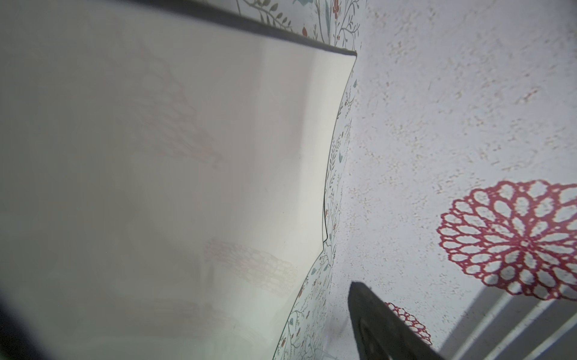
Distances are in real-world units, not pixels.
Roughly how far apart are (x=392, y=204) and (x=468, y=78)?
0.225 metres

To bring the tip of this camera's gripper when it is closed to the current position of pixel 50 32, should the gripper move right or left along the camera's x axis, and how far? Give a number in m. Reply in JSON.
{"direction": "left", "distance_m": 0.064}

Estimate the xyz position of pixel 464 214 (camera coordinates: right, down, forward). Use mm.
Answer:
(332, 58, 347)

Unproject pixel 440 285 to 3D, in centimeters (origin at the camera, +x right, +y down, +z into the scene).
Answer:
(35.6, 21.1, 42.5)

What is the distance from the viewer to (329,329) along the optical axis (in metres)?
0.737

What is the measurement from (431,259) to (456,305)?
0.367 feet

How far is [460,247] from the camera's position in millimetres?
372

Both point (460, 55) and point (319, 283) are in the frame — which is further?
point (319, 283)

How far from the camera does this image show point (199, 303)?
0.137 m

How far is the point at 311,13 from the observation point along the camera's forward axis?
0.556 feet

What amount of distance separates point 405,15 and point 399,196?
281mm

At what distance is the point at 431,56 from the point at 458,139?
0.123 meters

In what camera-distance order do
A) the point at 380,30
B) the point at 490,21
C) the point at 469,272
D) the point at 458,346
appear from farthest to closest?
the point at 458,346 → the point at 469,272 → the point at 380,30 → the point at 490,21

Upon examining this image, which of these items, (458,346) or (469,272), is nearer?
(469,272)

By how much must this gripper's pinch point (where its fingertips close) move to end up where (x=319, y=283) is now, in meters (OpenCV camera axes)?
(0.101, 0.157, 0.332)

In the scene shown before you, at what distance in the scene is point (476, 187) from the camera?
322 mm

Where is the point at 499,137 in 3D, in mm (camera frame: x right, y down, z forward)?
(320, -54, 283)

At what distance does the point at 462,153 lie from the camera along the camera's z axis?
314 millimetres

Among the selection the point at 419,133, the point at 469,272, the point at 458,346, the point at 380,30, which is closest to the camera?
the point at 380,30

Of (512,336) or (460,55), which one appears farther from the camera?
(512,336)

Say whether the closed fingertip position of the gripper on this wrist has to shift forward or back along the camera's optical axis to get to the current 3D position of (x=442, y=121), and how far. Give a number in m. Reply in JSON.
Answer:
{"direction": "forward", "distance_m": 0.217}

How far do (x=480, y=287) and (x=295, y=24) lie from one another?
534 millimetres

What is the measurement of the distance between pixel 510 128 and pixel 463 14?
6.05 inches

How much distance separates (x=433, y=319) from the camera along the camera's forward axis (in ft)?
1.540

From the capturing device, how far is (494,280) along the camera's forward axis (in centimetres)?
36.2

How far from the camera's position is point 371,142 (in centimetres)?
38.4

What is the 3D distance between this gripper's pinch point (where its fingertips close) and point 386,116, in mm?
360
